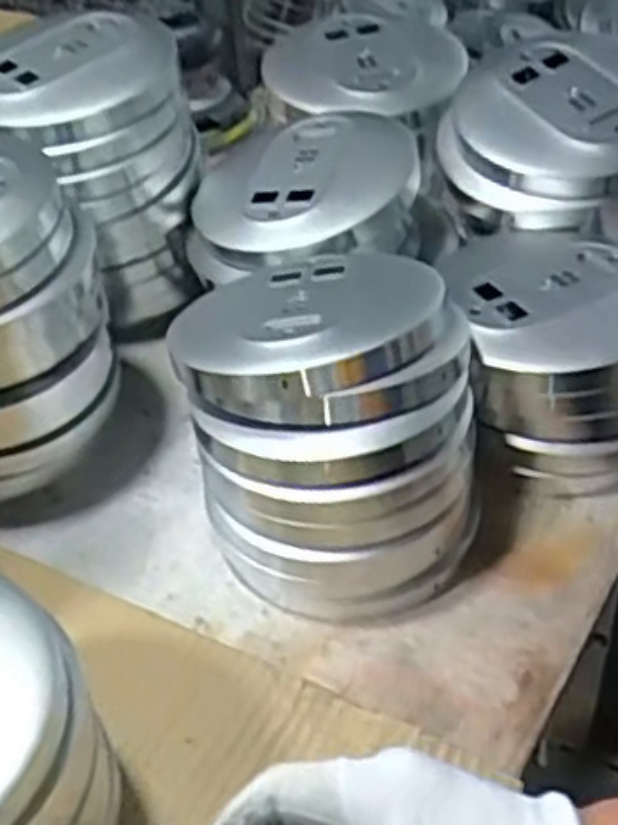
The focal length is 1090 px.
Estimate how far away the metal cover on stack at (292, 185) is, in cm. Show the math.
Opposite edges: (191, 219), (419, 154)
Real size ≈ 14.2 cm
Size in pixels = sqrt((419 - 191)^2 + (219 - 154)^2) = 237 px
Depth = focal length * real size / size in pixels = 1090 * 14.2 / 237 = 65.3 cm
